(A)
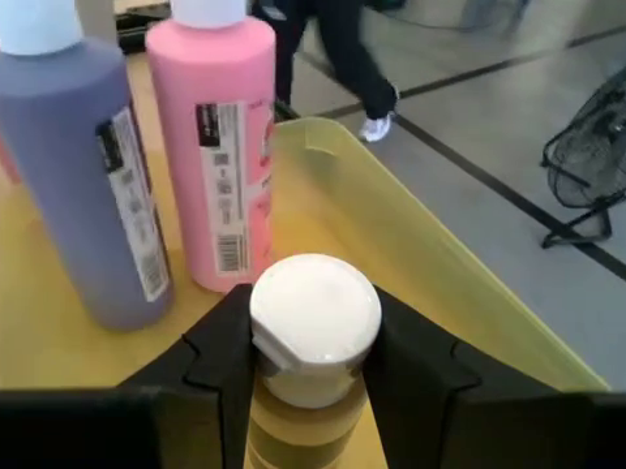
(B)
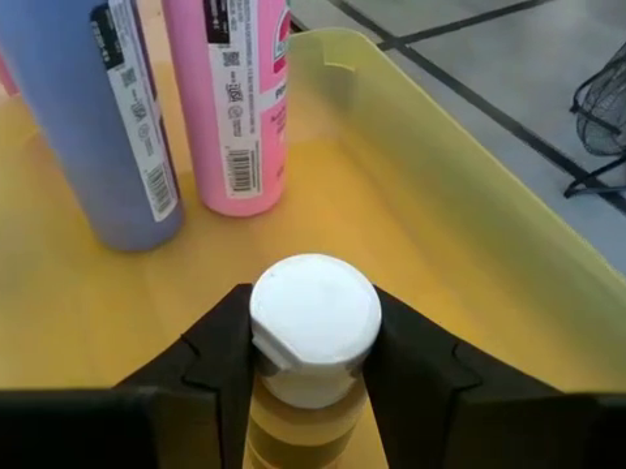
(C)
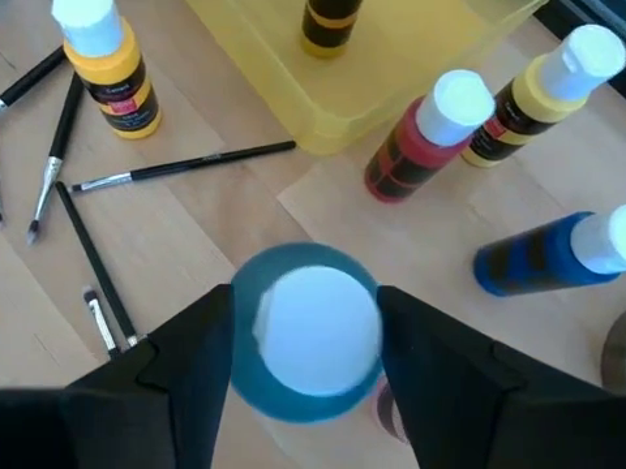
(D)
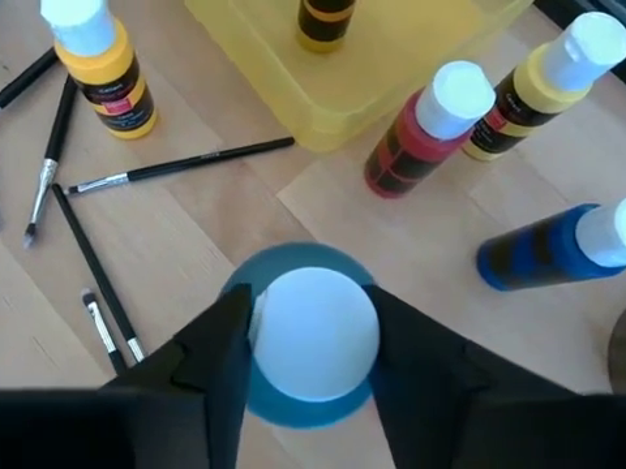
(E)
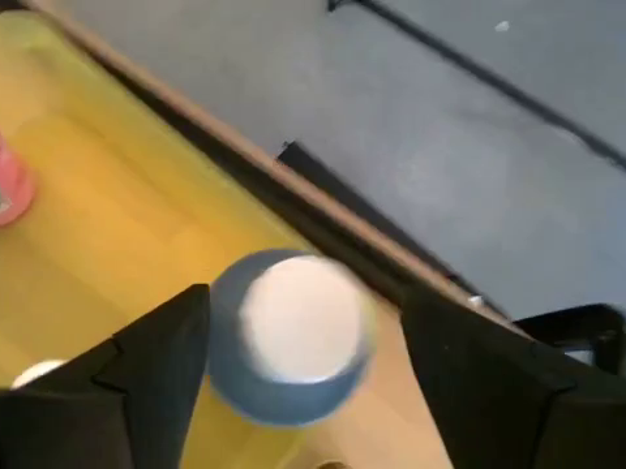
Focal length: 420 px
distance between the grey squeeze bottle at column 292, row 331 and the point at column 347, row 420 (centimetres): 17.1
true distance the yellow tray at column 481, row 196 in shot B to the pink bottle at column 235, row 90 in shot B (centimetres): 11.1
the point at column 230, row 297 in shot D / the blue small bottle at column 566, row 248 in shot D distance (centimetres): 17.0
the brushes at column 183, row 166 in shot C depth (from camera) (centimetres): 25.6
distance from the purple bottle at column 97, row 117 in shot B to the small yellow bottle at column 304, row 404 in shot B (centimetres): 12.3
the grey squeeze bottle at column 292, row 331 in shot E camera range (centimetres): 9.9
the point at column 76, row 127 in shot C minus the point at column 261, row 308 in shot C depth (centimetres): 16.4
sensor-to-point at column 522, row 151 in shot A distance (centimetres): 189.5
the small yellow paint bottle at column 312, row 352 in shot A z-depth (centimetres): 8.0
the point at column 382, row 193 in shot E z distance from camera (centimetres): 129.8
